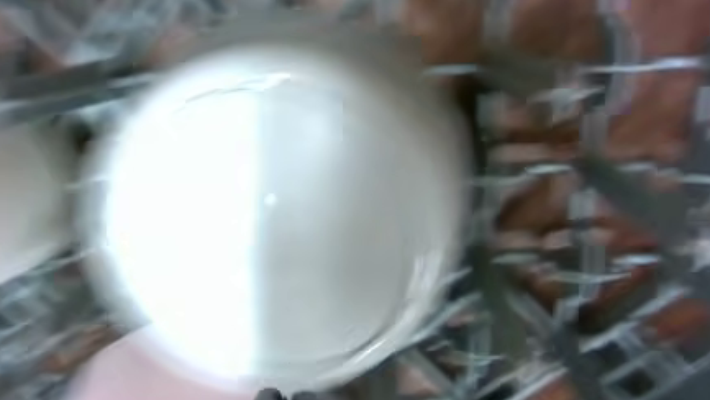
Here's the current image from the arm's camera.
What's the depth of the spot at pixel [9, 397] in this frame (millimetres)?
238 mm

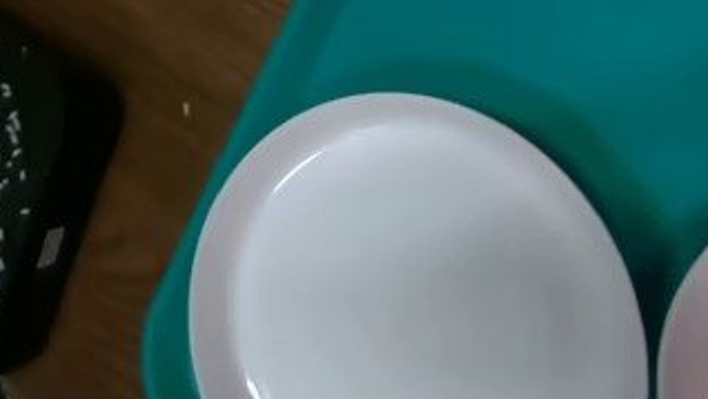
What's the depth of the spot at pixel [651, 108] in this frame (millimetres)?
245 mm

